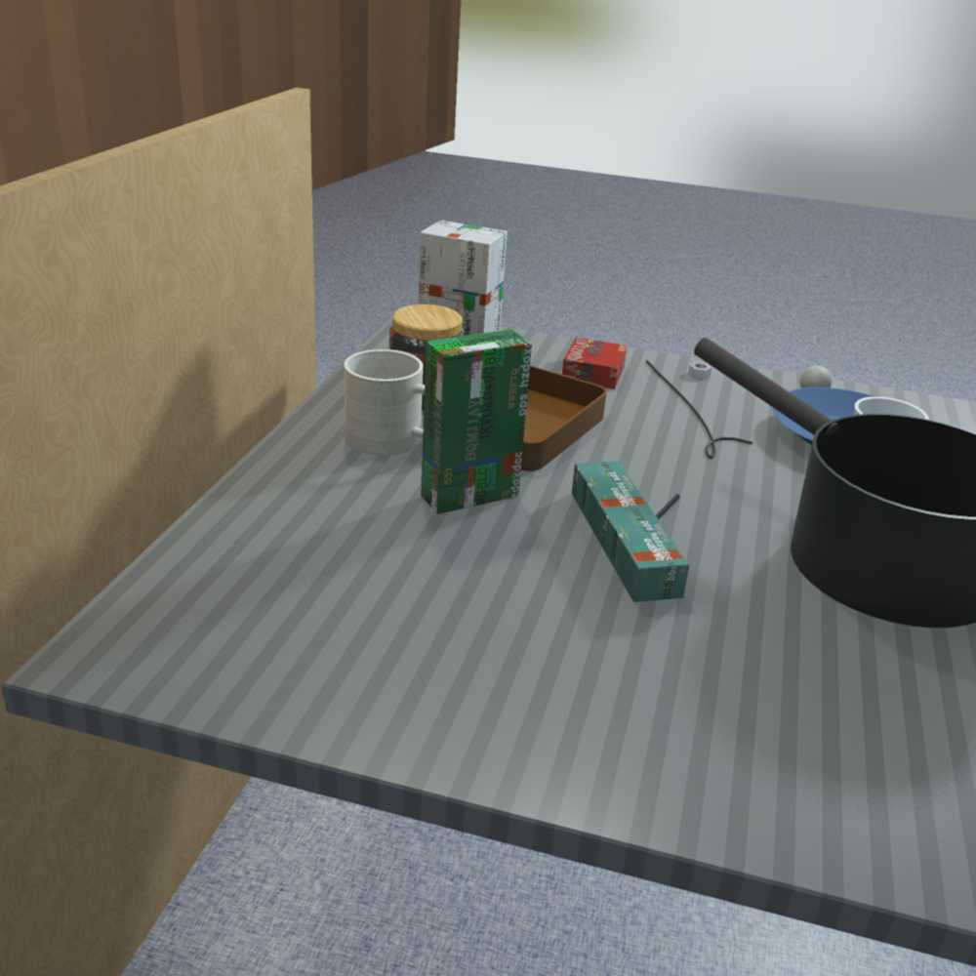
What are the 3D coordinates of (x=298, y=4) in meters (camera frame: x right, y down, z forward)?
(-0.802, -2.044, 4.405)

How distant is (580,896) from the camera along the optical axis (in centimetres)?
151.8

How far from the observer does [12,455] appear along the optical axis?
3.151ft

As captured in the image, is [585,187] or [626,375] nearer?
[626,375]

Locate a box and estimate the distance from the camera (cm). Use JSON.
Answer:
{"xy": [464, 272], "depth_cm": 129.4}

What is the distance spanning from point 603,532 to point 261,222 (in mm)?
667

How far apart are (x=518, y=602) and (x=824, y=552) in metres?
0.28

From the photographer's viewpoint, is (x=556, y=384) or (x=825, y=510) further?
(x=556, y=384)

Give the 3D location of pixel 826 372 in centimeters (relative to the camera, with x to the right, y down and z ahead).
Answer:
(43.0, -14.7, 132.4)

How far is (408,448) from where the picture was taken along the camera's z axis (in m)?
1.15

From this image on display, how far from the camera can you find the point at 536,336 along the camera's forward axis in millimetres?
1471

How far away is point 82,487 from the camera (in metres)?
1.08

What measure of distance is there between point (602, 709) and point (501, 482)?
31.7cm

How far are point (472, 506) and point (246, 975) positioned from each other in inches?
30.22

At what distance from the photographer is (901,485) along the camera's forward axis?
1.06 metres

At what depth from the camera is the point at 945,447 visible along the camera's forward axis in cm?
102.9

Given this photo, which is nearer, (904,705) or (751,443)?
(904,705)

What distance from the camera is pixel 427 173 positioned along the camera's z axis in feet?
17.35
